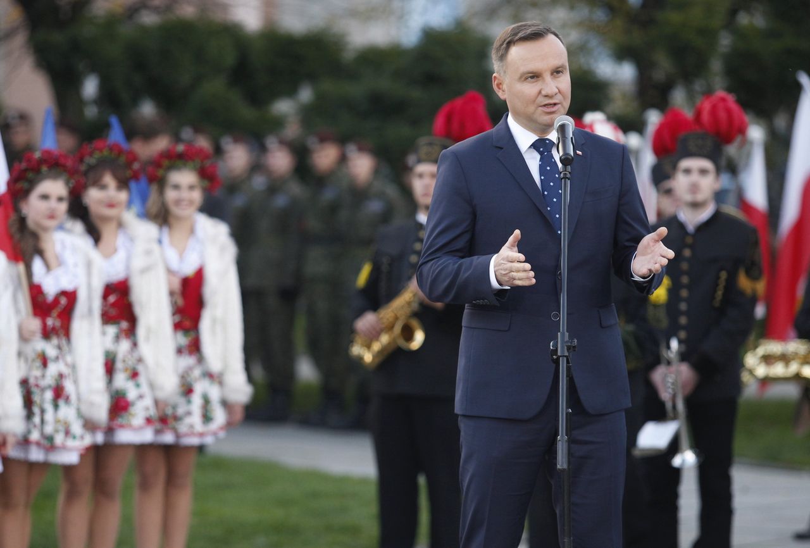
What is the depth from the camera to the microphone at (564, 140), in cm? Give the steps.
Opposite edges: (564, 115), (564, 166)
Actual span parallel to the image plane ≈ 15.4 cm
Apparent span = 166 - 115 = 51 px
Focal length ≈ 2660 px
Distance from the camera = focal length · actual span / apparent span = 2660 · 15.4 / 51 = 803.2 cm
